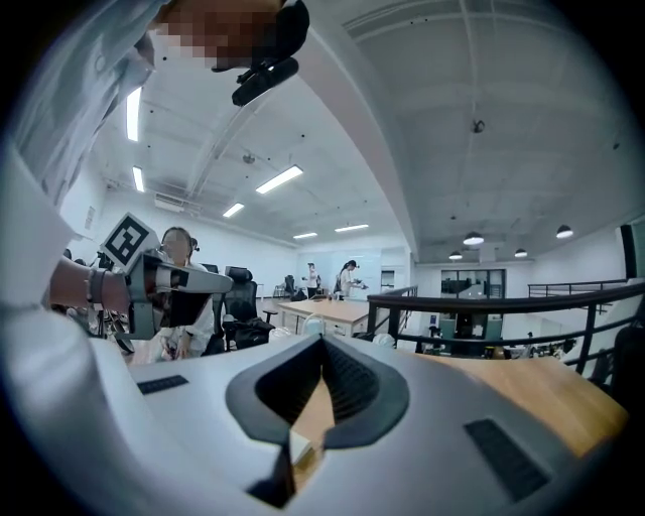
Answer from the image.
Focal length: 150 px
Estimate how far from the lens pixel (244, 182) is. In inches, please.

It's roughly 146.3 inches from the lens.

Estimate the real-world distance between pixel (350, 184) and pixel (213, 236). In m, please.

It comes to 5.118 meters.

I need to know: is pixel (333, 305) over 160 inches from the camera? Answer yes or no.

No.

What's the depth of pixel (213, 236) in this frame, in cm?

The camera is 489.8 centimeters from pixel (213, 236).

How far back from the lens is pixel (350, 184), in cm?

378.3 centimeters or so.

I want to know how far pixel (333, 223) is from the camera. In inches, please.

247.1 inches.

